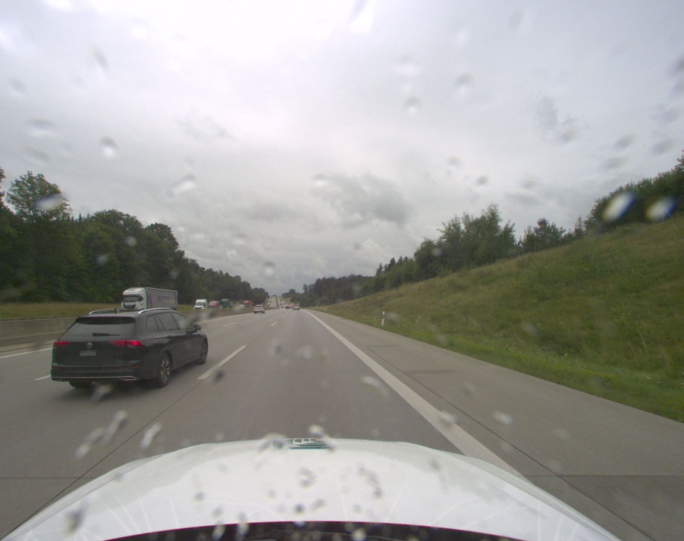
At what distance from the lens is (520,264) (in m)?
31.5

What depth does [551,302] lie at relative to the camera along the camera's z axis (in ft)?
57.7

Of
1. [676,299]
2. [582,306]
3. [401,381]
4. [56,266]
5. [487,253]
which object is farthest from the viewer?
[56,266]

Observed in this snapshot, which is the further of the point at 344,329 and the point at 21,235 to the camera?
the point at 21,235

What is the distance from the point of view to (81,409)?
377 cm

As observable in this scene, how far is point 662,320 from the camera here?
11572 millimetres

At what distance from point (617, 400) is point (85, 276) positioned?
88.7 meters

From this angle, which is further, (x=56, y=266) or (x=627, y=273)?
(x=56, y=266)

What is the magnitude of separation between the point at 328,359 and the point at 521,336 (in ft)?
30.3

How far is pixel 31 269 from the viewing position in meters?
56.2

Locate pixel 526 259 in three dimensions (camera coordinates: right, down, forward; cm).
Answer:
(1455, -70, 3154)

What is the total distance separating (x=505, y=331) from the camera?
53.8 ft

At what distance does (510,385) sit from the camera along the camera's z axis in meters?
6.93

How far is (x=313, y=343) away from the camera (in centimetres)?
1380

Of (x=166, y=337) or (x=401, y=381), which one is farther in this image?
(x=401, y=381)

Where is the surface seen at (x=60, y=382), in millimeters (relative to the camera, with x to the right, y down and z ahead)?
(-3081, 1198, 3500)

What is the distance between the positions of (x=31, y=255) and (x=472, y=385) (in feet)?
250

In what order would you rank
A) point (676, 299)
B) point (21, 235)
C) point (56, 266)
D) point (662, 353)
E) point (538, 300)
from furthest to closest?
point (56, 266) > point (21, 235) > point (538, 300) > point (676, 299) > point (662, 353)

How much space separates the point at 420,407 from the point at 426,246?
63.4 m

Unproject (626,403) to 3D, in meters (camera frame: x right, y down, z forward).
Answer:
(4.11, 1.96, 5.75)

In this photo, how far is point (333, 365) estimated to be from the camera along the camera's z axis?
889 centimetres

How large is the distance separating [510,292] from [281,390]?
64.3 feet

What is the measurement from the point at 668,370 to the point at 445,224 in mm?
59162
